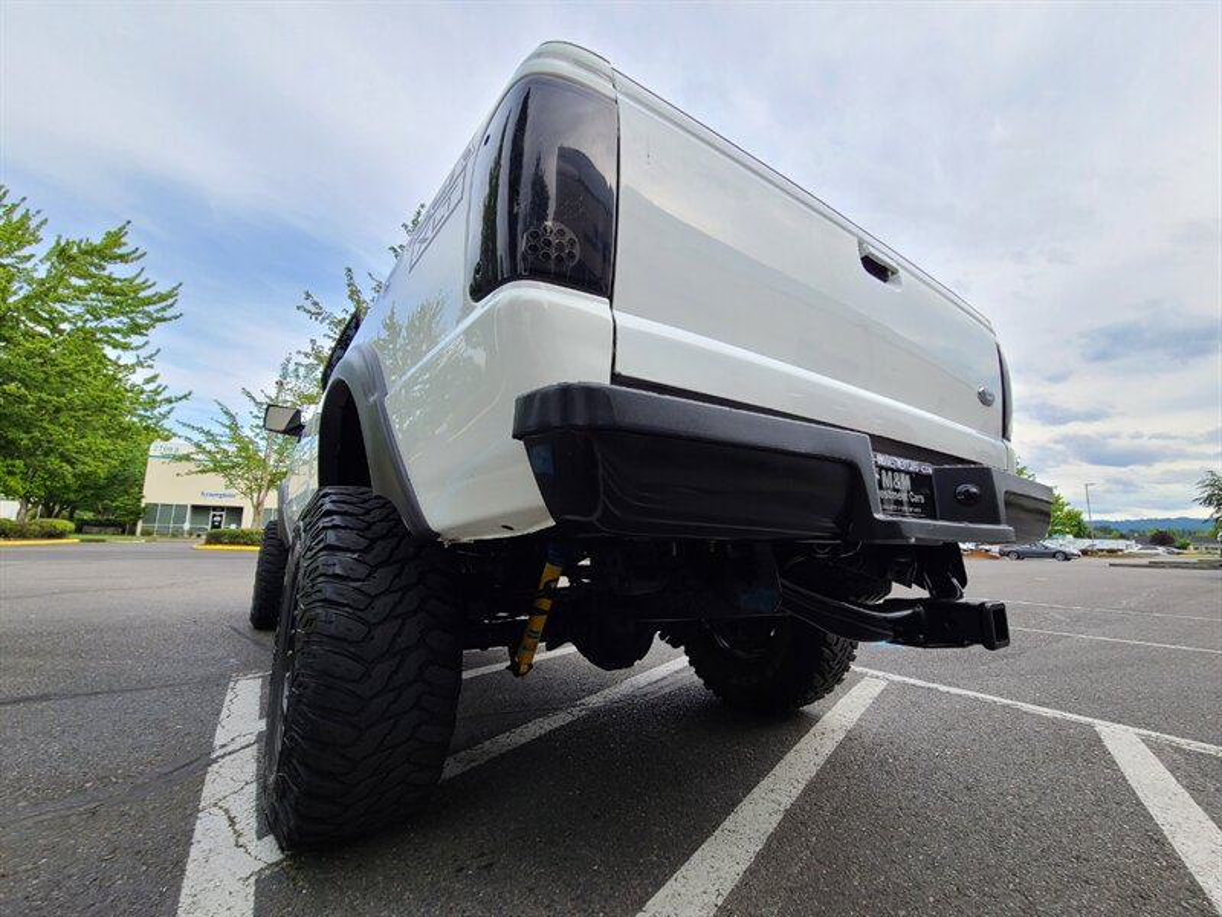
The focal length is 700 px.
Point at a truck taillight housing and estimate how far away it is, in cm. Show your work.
Location: (546, 190)
Edges: (532, 278), (562, 81)
Span in the image = sqrt((562 - 532)**2 + (278 - 81)**2) = 199 px
True span ~ 42.5 cm
Depth = focal length * true span / span in the image = 700 * 42.5 / 199 = 149.5 cm
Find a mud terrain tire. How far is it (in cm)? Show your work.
Location: (361, 671)
Edges: (339, 839), (379, 497)
Span in the image = sqrt((379 - 339)**2 + (839 - 497)**2) = 344 px
True span ~ 89.4 cm
Depth = focal length * true span / span in the image = 700 * 89.4 / 344 = 181.9 cm
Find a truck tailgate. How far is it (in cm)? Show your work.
Location: (784, 300)
Edges: (622, 190), (1007, 450)
Span in the image = sqrt((1007 - 622)**2 + (450 - 190)**2) = 465 px
True span ~ 118.8 cm
Depth = focal length * true span / span in the image = 700 * 118.8 / 465 = 178.8 cm
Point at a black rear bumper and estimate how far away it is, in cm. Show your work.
Location: (743, 474)
Edges: (514, 433), (1050, 515)
Span in the image = sqrt((1050 - 514)**2 + (515 - 433)**2) = 542 px
True span ~ 109.0 cm
Depth = focal length * true span / span in the image = 700 * 109.0 / 542 = 140.8 cm
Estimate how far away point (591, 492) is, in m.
1.294
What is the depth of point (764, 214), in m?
1.825
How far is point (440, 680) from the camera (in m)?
1.849
